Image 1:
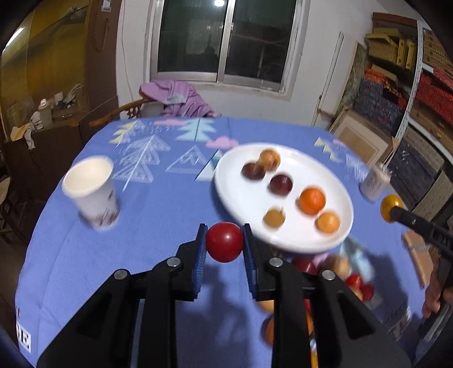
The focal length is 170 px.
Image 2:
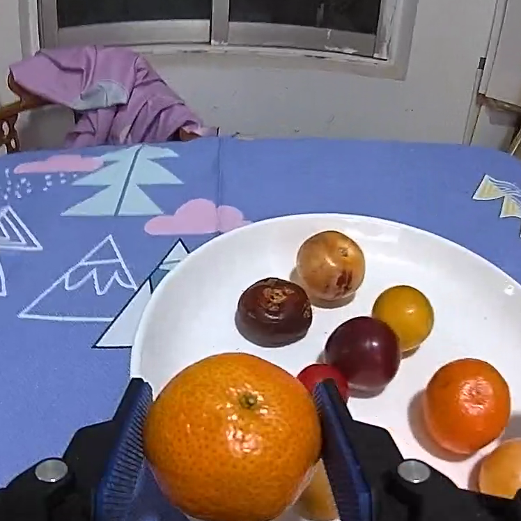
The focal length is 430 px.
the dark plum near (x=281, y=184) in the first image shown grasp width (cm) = 3.8
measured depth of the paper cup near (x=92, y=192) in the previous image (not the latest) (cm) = 15.3
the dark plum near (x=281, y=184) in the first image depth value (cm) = 27.1
